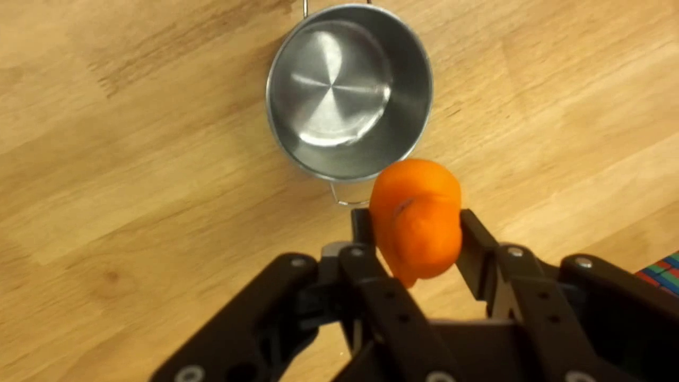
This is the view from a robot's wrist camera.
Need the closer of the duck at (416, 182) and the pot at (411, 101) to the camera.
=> The duck
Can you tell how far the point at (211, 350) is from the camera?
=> 8.4 cm
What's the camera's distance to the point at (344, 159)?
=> 26.8 cm
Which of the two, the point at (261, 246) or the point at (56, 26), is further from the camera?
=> The point at (261, 246)
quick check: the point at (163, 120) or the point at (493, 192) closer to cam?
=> The point at (163, 120)
